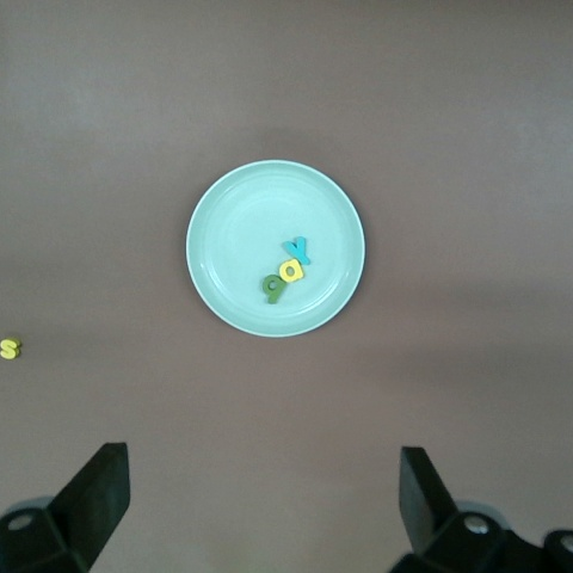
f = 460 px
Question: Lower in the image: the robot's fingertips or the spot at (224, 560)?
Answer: the spot at (224, 560)

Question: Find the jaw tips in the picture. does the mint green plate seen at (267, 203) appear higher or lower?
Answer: higher

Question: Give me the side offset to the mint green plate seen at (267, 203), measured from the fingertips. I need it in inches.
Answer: left by 0.8

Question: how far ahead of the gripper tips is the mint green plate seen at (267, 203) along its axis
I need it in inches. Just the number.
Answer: 14.8

